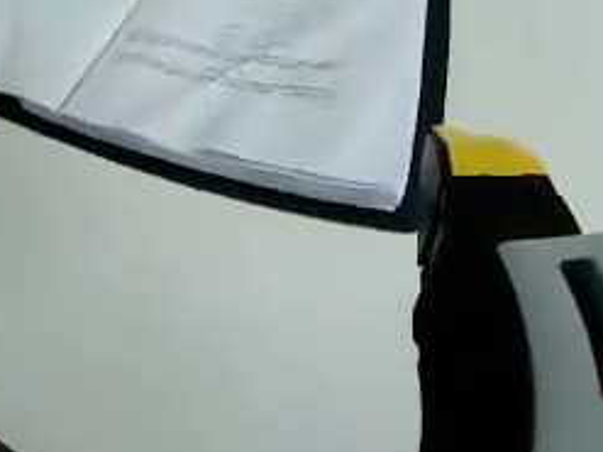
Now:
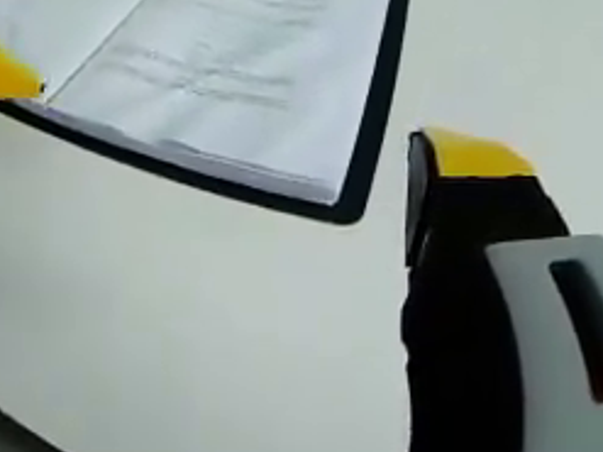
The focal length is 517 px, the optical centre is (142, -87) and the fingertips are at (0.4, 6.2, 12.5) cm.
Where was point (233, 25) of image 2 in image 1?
[265, 0]
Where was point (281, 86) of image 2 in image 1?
[330, 72]
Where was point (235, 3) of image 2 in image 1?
out of view
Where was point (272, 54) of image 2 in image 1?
[314, 33]
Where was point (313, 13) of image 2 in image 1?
out of view
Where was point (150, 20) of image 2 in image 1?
[169, 0]
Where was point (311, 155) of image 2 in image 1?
[373, 156]
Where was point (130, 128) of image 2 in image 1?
[159, 134]
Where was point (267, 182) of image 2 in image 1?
[321, 189]
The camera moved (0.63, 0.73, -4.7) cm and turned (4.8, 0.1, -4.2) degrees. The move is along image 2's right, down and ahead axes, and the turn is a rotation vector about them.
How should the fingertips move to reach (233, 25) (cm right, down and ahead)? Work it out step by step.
Match in image 1: (265, 0)
Lens distortion: small
Corrected for the turn = (265, 0) rotated by (-4.8, -0.1, 4.2) degrees = (258, 54)
Disparity in y = 54 - 25 = 29 px
Pixels from centre = 54 - (-87) = 141 px
Depth = (focal length × move down - pixels from centre × move ahead) / disparity = (517 × 0.73 - 141 × (-4.7)) / 29 = (377.41 - (-662.7)) / 29 = 1040.11 / 29 = 35.9 cm
Right of the camera ≈ 6.5 cm
Down from the camera ≈ 8.0 cm
From the fingertips = (right, down, depth) - fingertips = (6.5, 8.0, 35.9) - (0.4, 6.2, 12.5) = (6.1, 1.8, 23.4) cm
Is that point where the fingertips would close? no
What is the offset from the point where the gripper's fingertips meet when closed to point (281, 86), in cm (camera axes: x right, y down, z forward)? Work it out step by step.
Match in image 1: (330, 72)
Lens distortion: large, but it has little effect on this depth
Corrected for the turn = (330, 72) rotated by (-4.8, -0.1, 4.2) degrees = (321, 135)
Disparity in y = 135 - 86 = 49 px
Pixels from centre = 135 - (-87) = 222 px
Depth = (focal length × move down - pixels from centre × move ahead) / disparity = (517 × 0.73 - 222 × (-4.7)) / 49 = (377.41 - (-1043.4)) / 49 = 1420.81 / 49 = 29.0 cm
Right of the camera ≈ 8.4 cm
Down from the camera ≈ 10.4 cm
From the fingertips = (right, down, depth) - fingertips = (8.4, 10.4, 29.0) - (0.4, 6.2, 12.5) = (8.0, 4.2, 16.5) cm
Is that point where the fingertips would close? no
